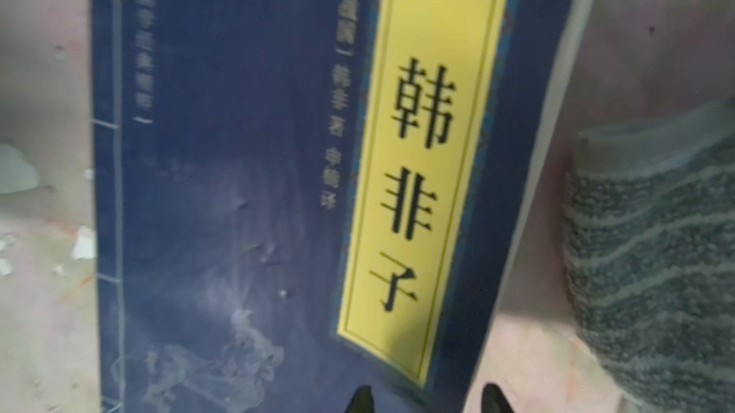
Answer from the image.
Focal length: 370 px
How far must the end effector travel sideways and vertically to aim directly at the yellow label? Go 0.00 m to the left and 0.05 m up.
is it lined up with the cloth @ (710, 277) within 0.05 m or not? No.
